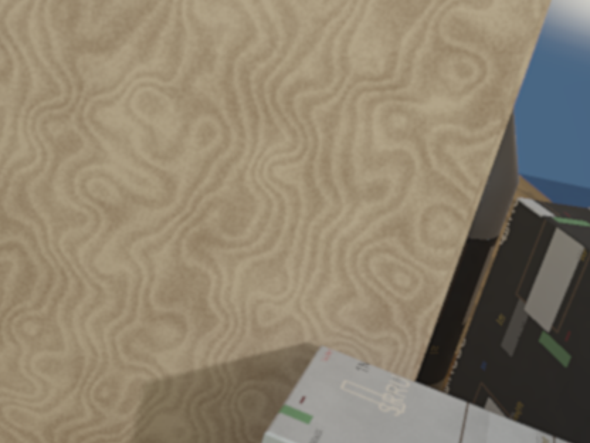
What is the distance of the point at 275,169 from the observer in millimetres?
272

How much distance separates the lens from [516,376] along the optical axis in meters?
0.379

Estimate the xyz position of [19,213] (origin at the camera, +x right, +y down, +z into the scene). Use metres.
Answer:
(-0.099, -0.003, 0.278)

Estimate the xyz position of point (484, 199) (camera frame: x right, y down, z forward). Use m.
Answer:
(0.115, -0.014, 0.461)

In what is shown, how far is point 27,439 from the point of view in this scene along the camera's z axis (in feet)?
1.030

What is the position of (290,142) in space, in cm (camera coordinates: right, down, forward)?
(-0.2, -2.8, 26.8)

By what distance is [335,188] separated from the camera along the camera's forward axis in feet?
0.901

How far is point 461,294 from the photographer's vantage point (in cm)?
48.9

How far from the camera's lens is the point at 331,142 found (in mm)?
268

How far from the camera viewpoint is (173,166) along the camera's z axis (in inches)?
10.68

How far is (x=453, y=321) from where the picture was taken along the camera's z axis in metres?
0.497

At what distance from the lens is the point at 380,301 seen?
0.292 meters
